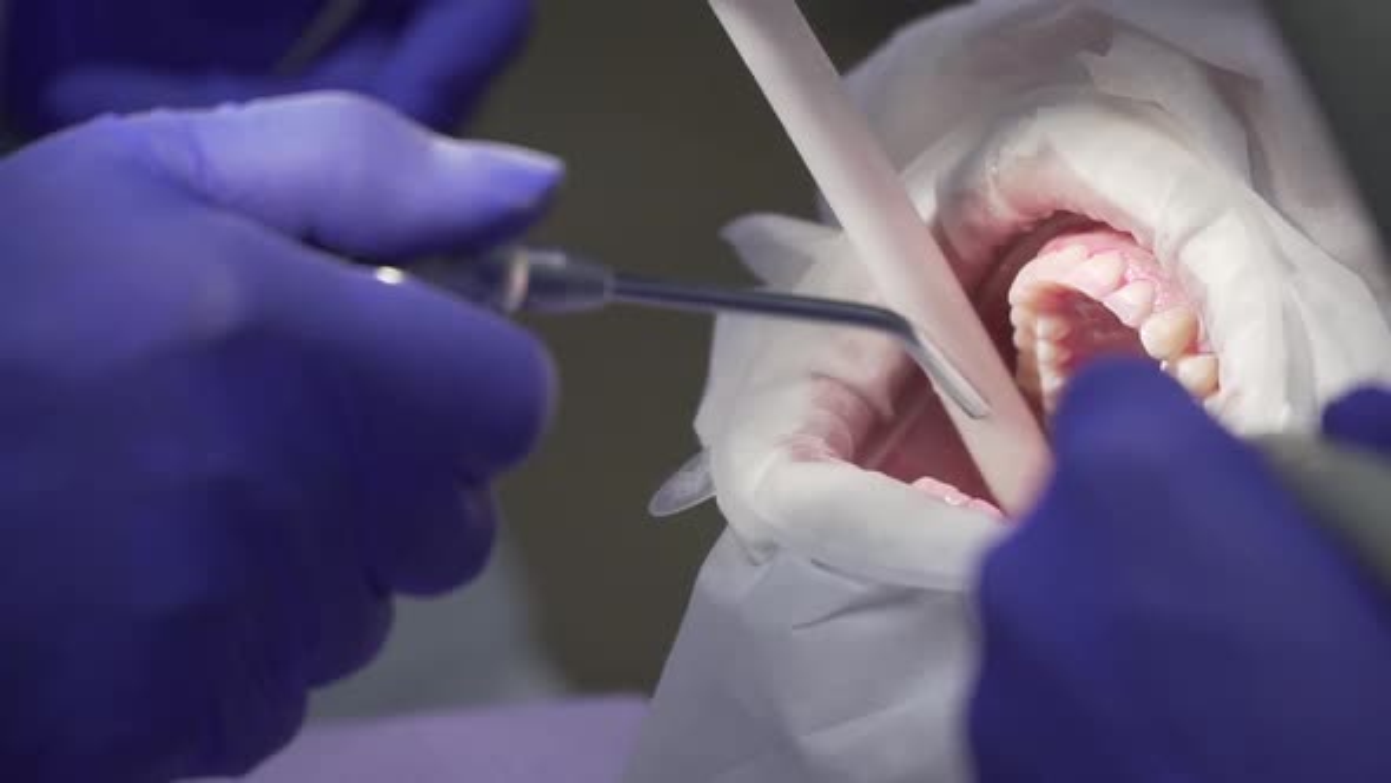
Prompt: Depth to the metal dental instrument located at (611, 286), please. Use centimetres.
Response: 46.3

